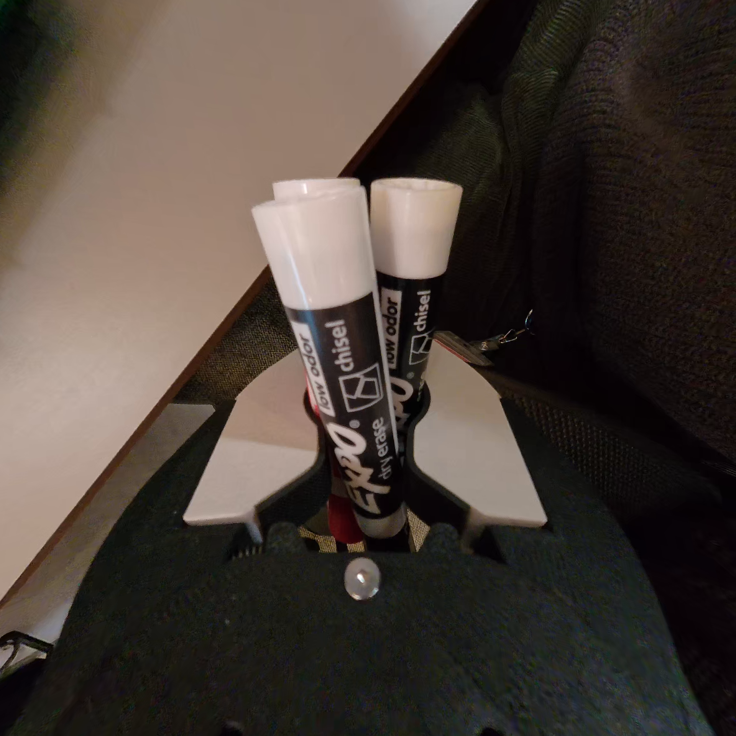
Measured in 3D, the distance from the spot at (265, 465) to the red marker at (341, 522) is 1.9 in.
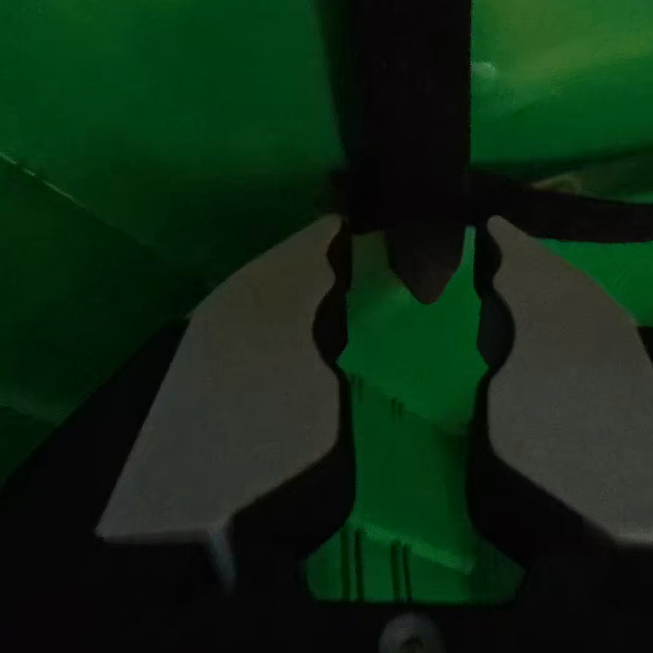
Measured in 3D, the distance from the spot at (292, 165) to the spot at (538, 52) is 2.5 in.
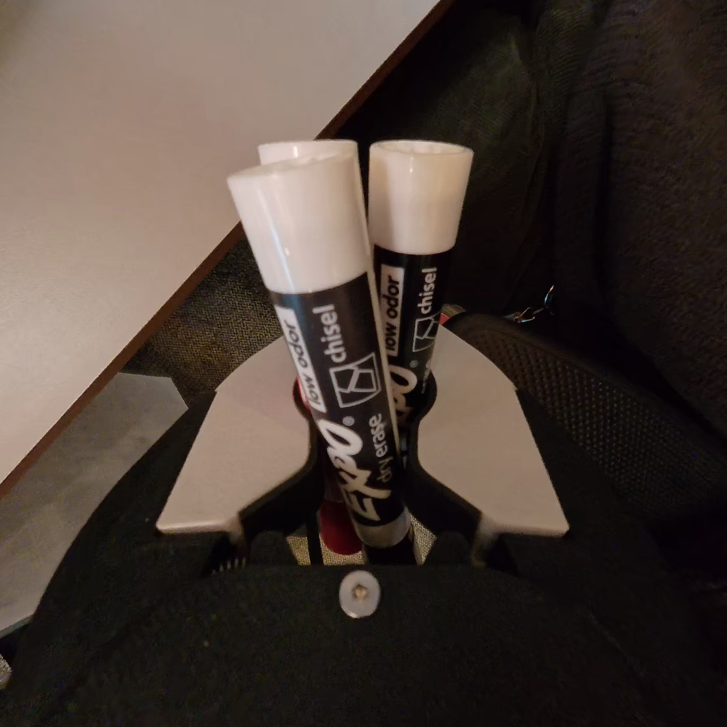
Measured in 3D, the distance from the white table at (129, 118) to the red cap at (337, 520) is 6.2 in.
